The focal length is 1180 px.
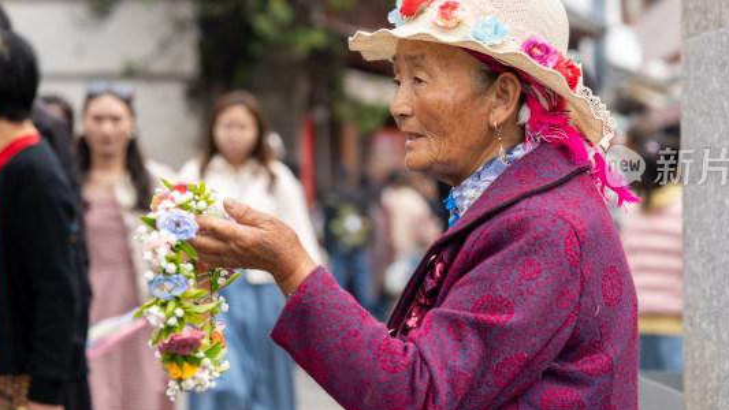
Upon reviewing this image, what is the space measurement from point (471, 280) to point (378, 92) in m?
19.1

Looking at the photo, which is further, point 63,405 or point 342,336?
point 63,405

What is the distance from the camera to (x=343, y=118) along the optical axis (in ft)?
53.2

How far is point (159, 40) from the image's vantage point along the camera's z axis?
51.7 ft

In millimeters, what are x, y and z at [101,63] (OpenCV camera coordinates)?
(-3547, -1912, 15880)

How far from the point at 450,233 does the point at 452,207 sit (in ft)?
0.83

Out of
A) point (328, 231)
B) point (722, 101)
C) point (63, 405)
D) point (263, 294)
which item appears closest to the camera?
point (722, 101)

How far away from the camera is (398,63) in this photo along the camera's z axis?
2.39 metres

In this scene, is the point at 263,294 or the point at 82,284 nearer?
the point at 82,284

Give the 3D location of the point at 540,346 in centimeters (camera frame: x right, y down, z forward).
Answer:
(30, 24, 204)

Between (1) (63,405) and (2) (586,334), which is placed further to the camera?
(1) (63,405)

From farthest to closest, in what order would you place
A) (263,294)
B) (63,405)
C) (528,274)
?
1. (263,294)
2. (63,405)
3. (528,274)

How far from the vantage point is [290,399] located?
675 centimetres

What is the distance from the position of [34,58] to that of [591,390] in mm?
2431

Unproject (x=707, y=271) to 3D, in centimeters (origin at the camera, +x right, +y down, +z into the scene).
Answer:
(88, 17, 302)

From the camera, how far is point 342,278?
14.0 meters

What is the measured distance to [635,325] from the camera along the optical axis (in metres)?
2.22

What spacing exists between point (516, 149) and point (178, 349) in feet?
2.50

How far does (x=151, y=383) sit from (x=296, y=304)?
166 inches

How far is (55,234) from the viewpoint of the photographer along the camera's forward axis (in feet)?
12.1

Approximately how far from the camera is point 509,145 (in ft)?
7.68

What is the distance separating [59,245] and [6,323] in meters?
0.29

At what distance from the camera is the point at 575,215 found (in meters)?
2.14
